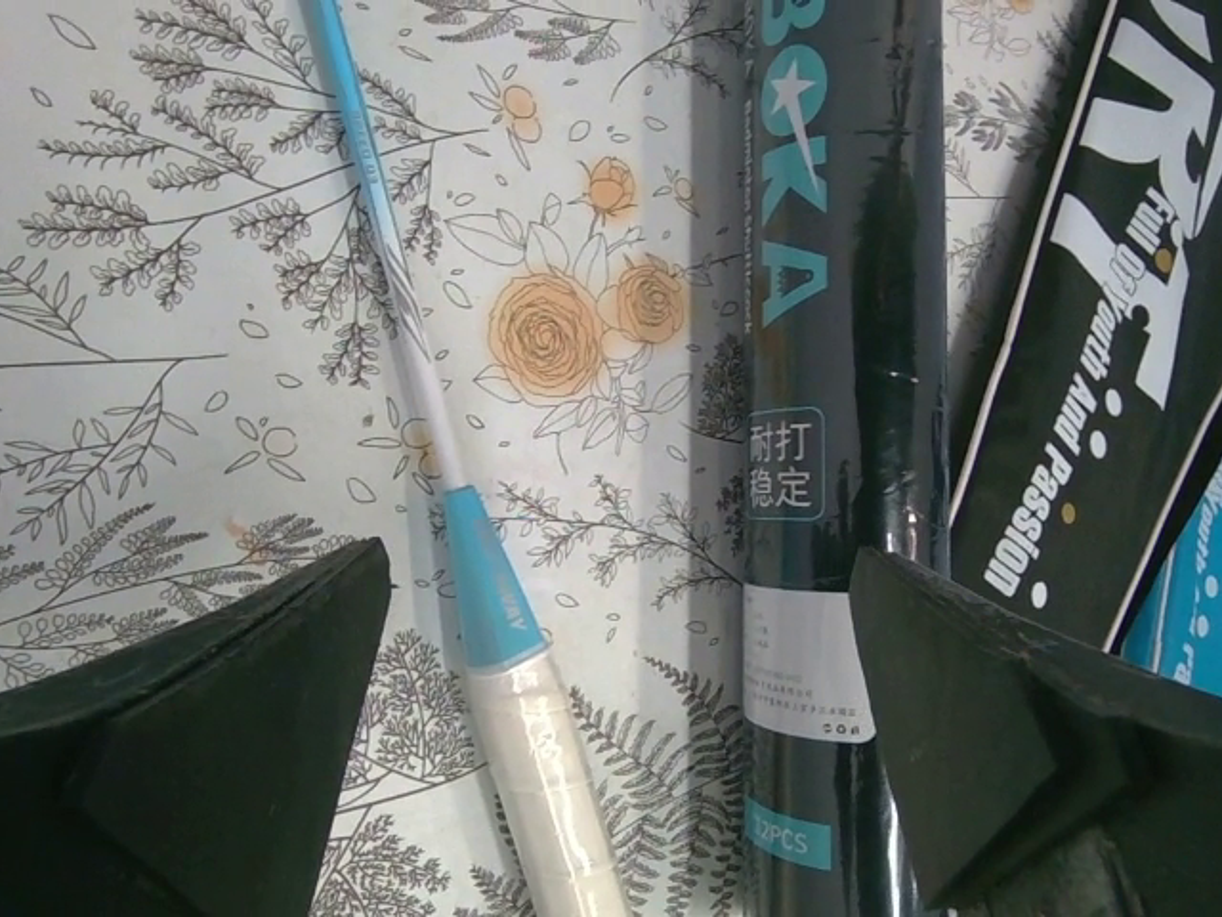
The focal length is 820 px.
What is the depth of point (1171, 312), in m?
0.40
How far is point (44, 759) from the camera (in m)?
0.06
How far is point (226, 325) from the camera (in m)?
0.20
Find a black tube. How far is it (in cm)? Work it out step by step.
Position in the image: (842, 134)
Endpoints: (751, 458), (946, 458)
Size in the image = 946 - 751 = 195 px
True size ≈ 6.0 cm
Distance from the camera = focal length · true size / size in the image = 820 · 6.0 / 195 = 25.2 cm
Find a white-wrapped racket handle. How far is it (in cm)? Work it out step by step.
Position in the image: (527, 734)
Endpoints: (505, 807), (591, 781)
Size in the image = √((591 - 505)² + (807 - 781)²) = 90 px
True size ≈ 2.4 cm
Distance from the camera = focal length · true size / size in the image = 820 · 2.4 / 90 = 21.9 cm
